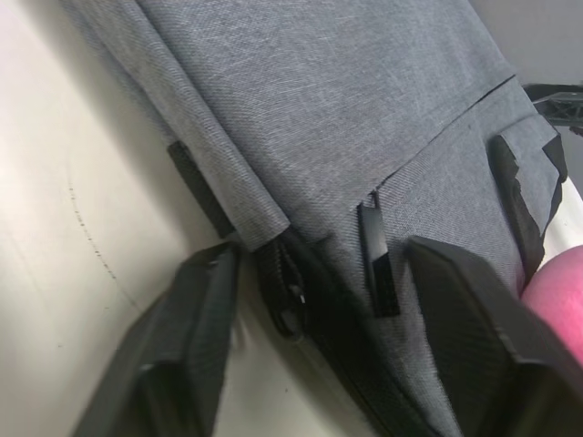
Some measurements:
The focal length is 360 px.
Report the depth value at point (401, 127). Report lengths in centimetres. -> ~11.8 centimetres.
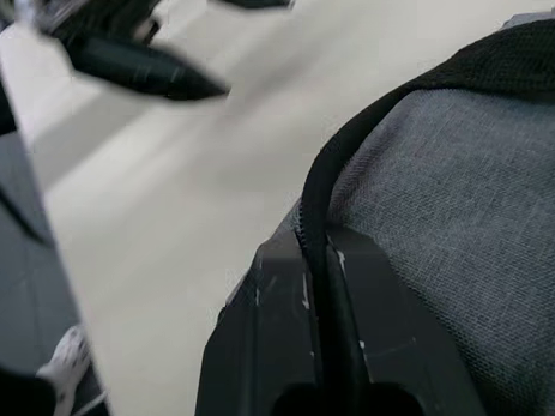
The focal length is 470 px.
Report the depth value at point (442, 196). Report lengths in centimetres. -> ~10.6 centimetres.
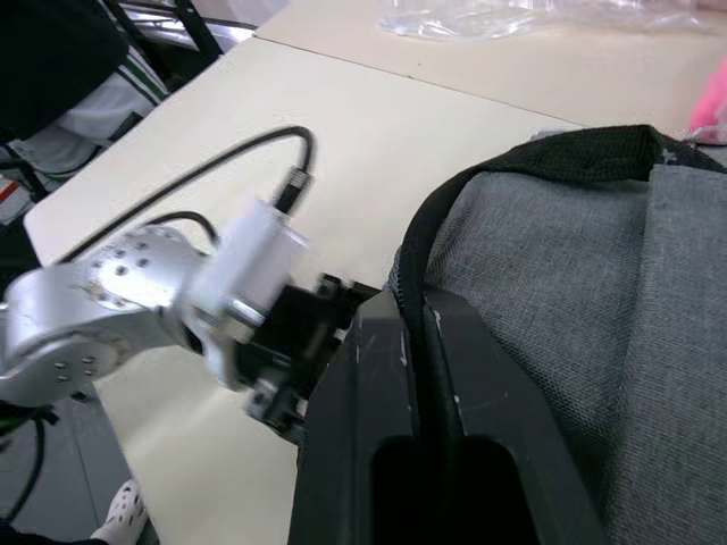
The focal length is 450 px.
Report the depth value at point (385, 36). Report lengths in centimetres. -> ~52.3 centimetres.
